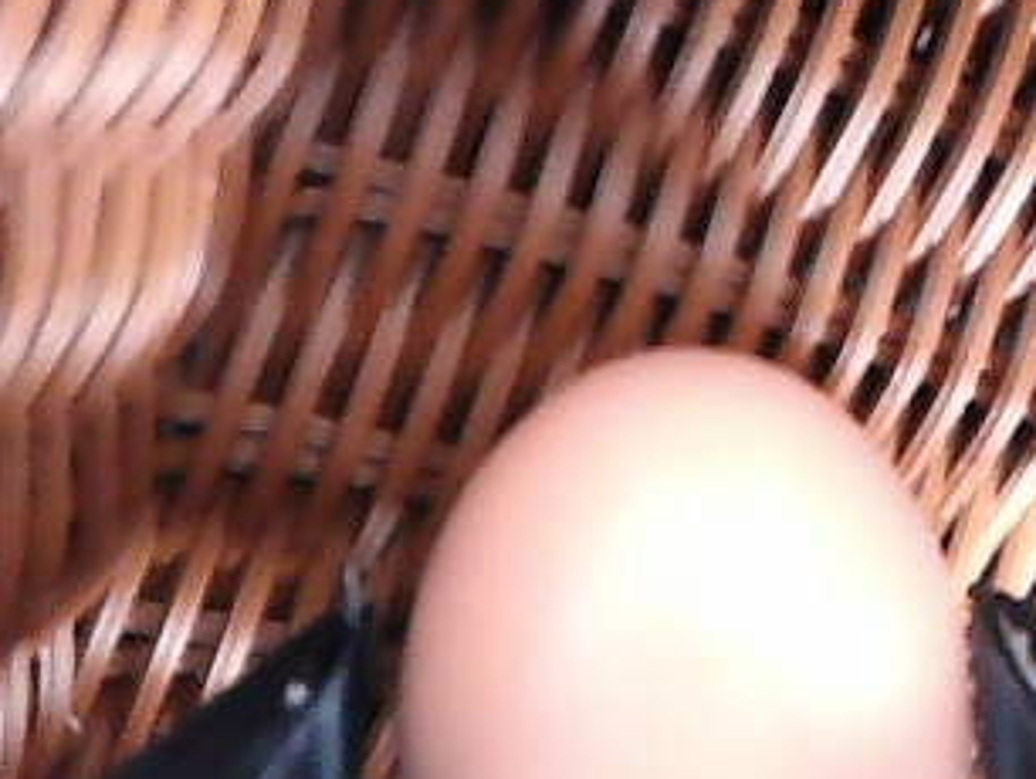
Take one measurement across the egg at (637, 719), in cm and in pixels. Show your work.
Physical size ≈ 4.2 cm
Edge pixels: (401, 719), (973, 719)
Size in pixels = 973 - 401 = 572 px
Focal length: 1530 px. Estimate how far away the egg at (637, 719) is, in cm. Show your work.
Depth = focal length · physical size / size in pixels = 1530 · 4.2 / 572 = 11.2 cm
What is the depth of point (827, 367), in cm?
14.1
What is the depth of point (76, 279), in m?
0.11
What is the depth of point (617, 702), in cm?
10.3
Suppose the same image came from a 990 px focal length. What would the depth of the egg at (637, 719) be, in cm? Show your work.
Depth = focal length · physical size / size in pixels = 990 · 4.2 / 572 = 7.3 cm
